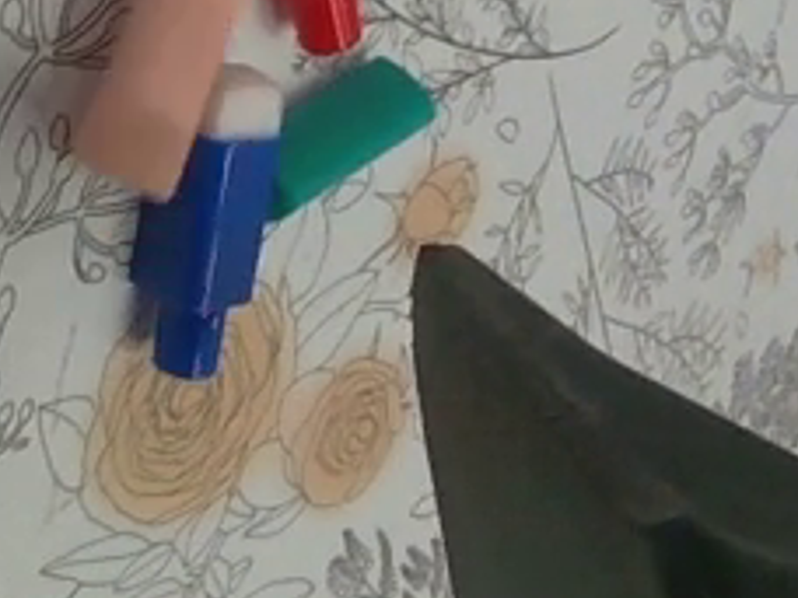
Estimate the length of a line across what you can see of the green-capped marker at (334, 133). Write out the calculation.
True size ≈ 1.3 cm
Endpoints: (308, 94), (359, 170)
Size in the image = sqrt((359 - 308)^2 + (170 - 94)^2) = 92 px
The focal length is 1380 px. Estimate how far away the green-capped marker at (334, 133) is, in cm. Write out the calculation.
Depth = focal length * true size / size in the image = 1380 * 1.3 / 92 = 19.5 cm
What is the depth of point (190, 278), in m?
0.17
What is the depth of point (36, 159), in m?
0.16
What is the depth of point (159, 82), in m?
0.16
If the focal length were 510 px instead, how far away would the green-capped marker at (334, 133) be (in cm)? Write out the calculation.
Depth = focal length * true size / size in the image = 510 * 1.3 / 92 = 7.2 cm
